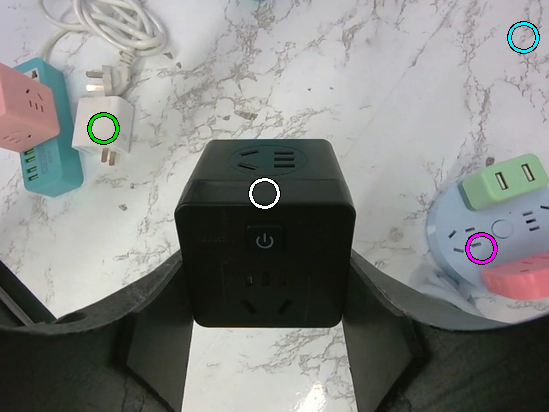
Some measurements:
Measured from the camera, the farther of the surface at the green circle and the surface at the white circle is the surface at the green circle.
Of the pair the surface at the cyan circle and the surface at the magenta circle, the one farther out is the surface at the cyan circle.
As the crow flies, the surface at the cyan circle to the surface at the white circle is 35 cm.
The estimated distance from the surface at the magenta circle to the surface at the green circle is 37 cm.
